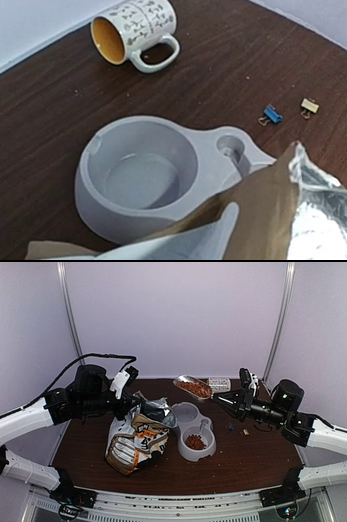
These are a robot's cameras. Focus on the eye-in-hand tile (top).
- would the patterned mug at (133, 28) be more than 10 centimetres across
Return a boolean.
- true
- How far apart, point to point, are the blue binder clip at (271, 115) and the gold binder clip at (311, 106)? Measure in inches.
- about 3.1 inches
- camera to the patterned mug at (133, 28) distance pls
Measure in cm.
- about 50.4 centimetres
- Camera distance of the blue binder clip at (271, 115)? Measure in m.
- about 0.486 metres
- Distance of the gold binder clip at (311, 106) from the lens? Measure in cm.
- about 49.7 centimetres
